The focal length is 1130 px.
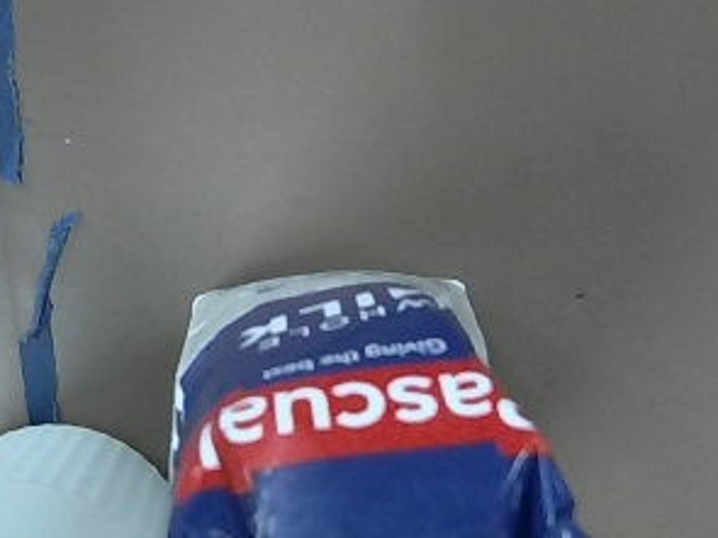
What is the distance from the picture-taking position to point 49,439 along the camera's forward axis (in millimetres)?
298

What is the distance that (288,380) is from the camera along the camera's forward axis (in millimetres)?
187

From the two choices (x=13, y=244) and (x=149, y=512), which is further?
(x=13, y=244)

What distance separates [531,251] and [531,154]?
0.027 meters

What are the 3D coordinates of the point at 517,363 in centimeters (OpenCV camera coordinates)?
(4.4, 2.7, 32.2)

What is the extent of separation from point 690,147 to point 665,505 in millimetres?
101

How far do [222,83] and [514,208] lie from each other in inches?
3.40

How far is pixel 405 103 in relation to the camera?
30.9cm

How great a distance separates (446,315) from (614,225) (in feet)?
0.380

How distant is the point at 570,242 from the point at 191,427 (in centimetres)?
15.2

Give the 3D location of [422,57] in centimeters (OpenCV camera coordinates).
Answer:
(1.7, -5.6, 30.7)

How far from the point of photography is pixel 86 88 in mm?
304

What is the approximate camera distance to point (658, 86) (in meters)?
0.312

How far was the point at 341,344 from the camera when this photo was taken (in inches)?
7.69

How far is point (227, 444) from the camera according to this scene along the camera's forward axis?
0.178 meters

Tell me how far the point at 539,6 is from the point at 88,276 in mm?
142

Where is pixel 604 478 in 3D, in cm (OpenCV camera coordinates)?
(6.9, 6.0, 32.8)

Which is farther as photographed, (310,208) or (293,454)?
(310,208)

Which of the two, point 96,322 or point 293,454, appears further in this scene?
point 96,322

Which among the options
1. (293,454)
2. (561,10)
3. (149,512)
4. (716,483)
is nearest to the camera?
(293,454)

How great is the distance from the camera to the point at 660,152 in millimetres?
315

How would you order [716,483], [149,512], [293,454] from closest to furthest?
1. [293,454]
2. [149,512]
3. [716,483]

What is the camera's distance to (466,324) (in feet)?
1.039
